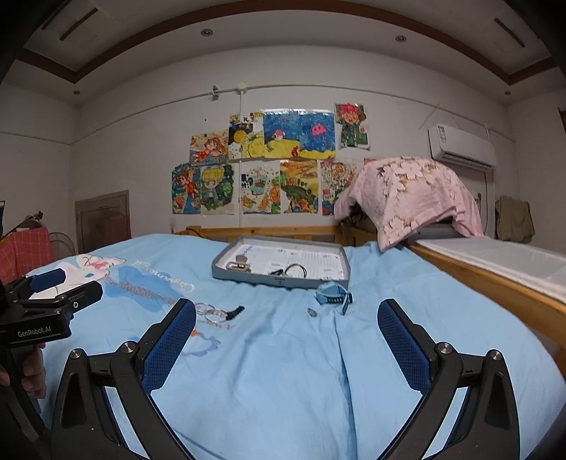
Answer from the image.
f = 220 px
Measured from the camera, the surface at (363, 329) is 290 millimetres away.
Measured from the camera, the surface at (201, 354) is 242 millimetres away.
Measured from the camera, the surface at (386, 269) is 522 millimetres away.
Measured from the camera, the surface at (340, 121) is 1361 millimetres away.
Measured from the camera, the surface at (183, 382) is 180 millimetres away.
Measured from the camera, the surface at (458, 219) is 631 millimetres away.
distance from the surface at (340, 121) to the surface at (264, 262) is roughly 1248 millimetres
